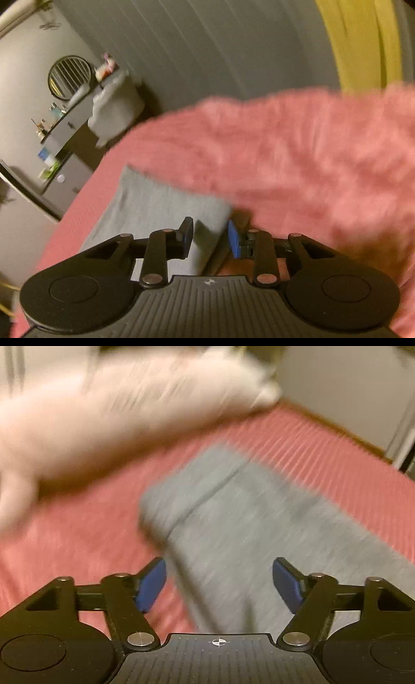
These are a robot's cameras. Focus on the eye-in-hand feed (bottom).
The grey pants at pixel 238,526 and the pink bedspread at pixel 358,477: which one is nearer to the camera?
grey pants
The white pillow at pixel 94,420 and the point at 393,428: which one is nearer to the camera?
white pillow at pixel 94,420
The point at 399,506 and the point at 380,444: which one is nearer to the camera?
point at 399,506
The point at 204,605 and the point at 323,665: which one is nearer to the camera?
point at 323,665
